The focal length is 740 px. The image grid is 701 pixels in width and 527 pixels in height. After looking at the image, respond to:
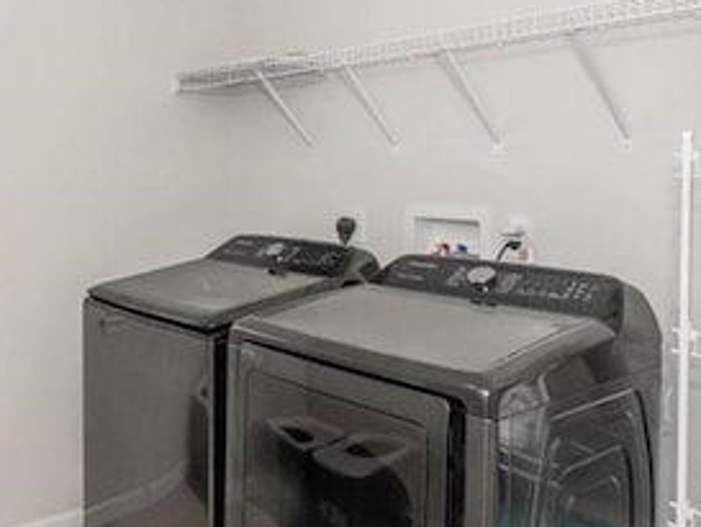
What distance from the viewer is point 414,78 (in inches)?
98.1

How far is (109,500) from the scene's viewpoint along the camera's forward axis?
7.57 ft

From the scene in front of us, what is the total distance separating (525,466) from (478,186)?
1.07 meters

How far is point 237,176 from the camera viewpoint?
10.2ft

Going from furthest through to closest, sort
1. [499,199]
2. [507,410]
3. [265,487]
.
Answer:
1. [499,199]
2. [265,487]
3. [507,410]

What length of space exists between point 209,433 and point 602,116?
1.31 metres

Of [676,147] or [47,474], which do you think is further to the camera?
[47,474]

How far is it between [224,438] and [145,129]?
1405 mm

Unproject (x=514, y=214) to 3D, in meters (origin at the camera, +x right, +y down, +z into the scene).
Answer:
(0.44, -0.15, 2.28)

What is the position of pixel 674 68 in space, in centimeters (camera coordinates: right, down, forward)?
(76, -49, 198)

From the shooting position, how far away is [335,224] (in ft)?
9.06

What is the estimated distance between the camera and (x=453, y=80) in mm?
2268

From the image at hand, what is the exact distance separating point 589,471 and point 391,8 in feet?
5.10

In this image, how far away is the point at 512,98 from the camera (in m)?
2.27

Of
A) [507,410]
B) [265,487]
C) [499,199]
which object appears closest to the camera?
[507,410]

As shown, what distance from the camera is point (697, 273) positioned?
1996mm

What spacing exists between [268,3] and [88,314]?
148 centimetres

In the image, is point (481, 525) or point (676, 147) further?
point (676, 147)

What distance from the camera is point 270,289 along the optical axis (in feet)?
7.18

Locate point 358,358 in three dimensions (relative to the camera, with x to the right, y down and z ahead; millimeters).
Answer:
(1, 188, 1582)

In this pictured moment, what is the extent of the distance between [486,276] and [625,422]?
434 mm

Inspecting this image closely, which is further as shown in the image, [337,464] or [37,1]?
[37,1]

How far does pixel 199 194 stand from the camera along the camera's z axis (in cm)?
305
